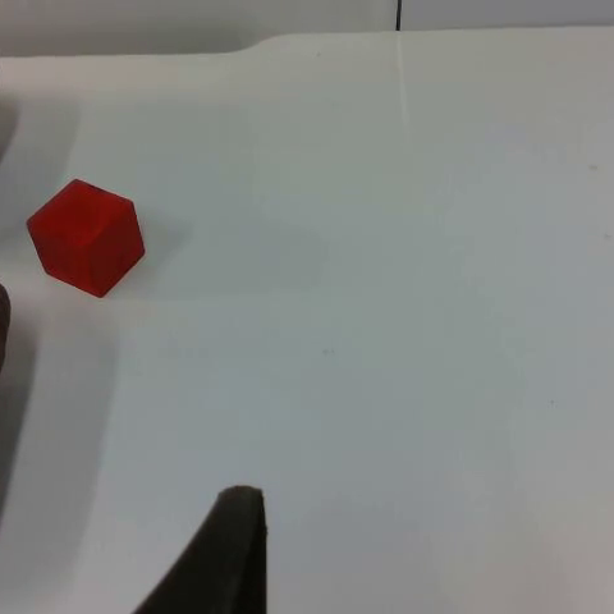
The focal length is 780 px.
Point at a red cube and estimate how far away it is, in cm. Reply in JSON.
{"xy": [86, 237], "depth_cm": 49.5}
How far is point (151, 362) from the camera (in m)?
0.487
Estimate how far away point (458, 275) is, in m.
0.526
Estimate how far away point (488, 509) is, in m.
0.416
